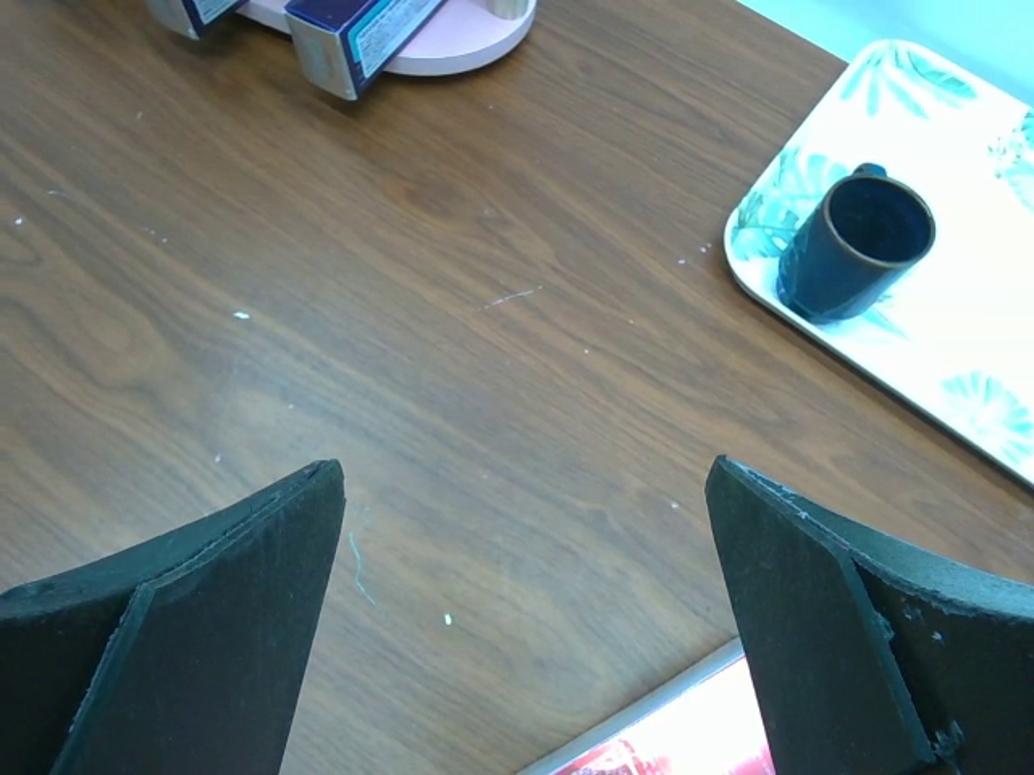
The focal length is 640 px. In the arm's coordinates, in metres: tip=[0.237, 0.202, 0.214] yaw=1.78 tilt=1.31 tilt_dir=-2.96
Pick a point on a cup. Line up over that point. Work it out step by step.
Cup: at (870, 230)
Where the gripper would land: (486, 593)
Offset right in the picture ≈ 0.222 m
Offset up in the picture ≈ 0.205 m
Picture right, in the arm's axes = (cos(yaw), sin(yaw)) = (cos(1.78), sin(1.78)) = (-0.208, 0.978)
Picture up, in the arm's axes = (-sin(yaw), cos(yaw)) = (-0.978, -0.208)
Move = offset right × picture right + offset up × picture up = 0.222 × (-0.208, 0.978) + 0.205 × (-0.978, -0.208) = (-0.247, 0.174) m
Target = tip + move = (0.237, 0.202) + (-0.247, 0.174) = (-0.010, 0.376) m
Distance to move = √((-0.247)² + 0.174²) = 0.302 m
Lined up already (within 0.02 m)? 0.302 ≥ 0.02, so no
